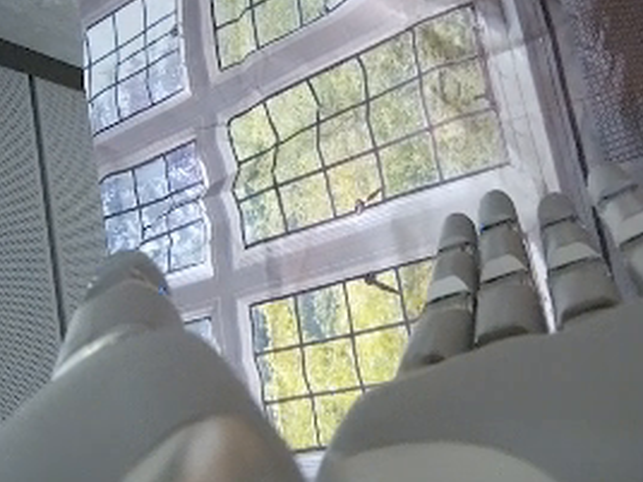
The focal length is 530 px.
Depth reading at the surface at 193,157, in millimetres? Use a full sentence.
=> The z-distance from the camera to the surface at 193,157 is 763 mm.
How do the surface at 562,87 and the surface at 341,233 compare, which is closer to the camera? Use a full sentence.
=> In this photo, of the surface at 562,87 and the surface at 341,233, the one closer to the camera is the surface at 562,87.
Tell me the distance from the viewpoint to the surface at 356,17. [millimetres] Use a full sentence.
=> The estimated depth of the surface at 356,17 from the camera is 590 mm.
